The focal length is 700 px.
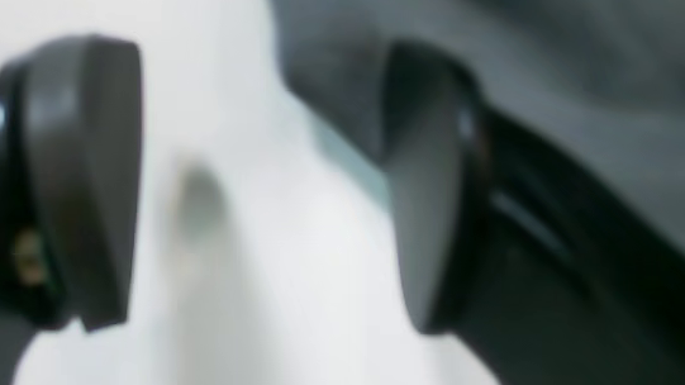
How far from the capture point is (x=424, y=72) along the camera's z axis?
0.095 metres

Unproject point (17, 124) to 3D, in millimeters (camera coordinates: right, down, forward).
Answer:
(-39, -8, 79)

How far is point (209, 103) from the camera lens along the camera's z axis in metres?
0.148

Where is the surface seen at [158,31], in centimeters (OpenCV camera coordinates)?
(-4.0, -3.5, 14.4)

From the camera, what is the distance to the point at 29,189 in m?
0.080

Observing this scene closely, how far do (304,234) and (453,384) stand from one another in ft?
0.159

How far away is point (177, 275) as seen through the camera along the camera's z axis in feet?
0.507

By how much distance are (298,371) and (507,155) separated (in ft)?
0.304

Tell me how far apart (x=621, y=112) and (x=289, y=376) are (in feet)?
0.294

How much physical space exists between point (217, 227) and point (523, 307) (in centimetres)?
8.7

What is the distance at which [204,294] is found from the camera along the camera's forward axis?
156 mm

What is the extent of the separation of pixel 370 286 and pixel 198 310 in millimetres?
39

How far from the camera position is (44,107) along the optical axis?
0.258 feet

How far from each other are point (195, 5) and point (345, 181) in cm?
5.0

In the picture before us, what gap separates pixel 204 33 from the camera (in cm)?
14.5

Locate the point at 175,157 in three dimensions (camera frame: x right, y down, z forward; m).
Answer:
(-0.037, -0.008, 0.149)

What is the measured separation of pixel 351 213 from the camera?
0.508ft

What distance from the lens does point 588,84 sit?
136 millimetres
